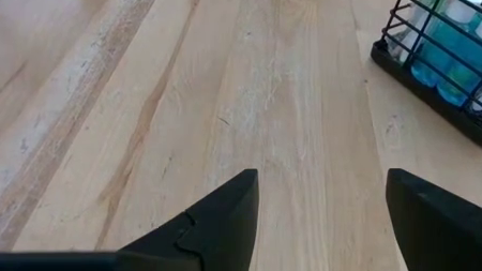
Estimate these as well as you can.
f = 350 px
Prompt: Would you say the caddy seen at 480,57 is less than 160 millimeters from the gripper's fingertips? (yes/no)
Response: no

